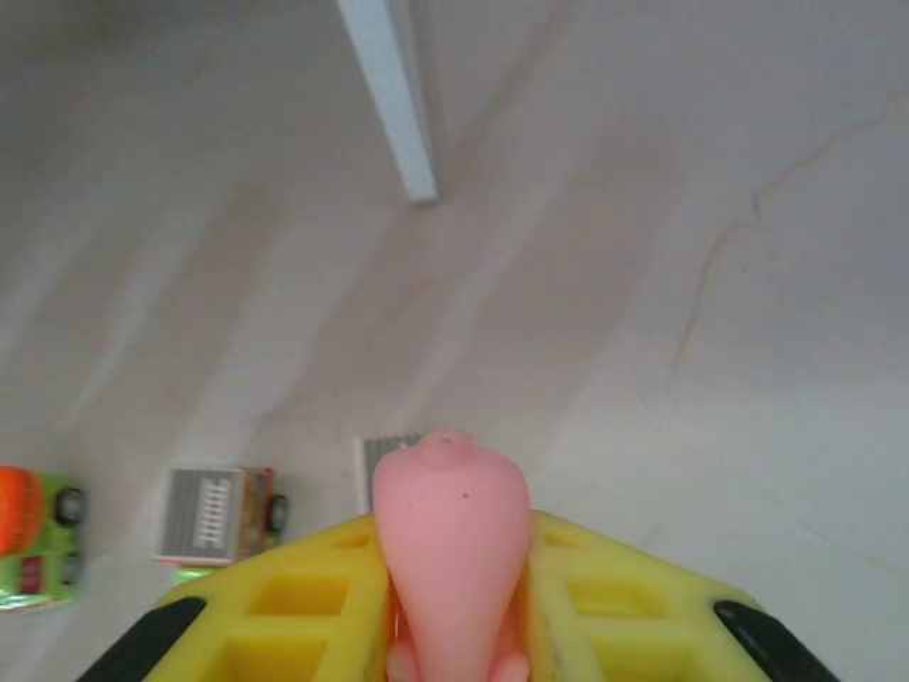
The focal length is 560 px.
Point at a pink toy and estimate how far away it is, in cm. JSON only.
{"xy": [449, 498], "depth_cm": 7.6}
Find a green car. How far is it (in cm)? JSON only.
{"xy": [43, 507], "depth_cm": 19.5}
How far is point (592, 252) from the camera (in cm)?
22.1
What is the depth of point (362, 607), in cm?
6.3
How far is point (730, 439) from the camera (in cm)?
19.5
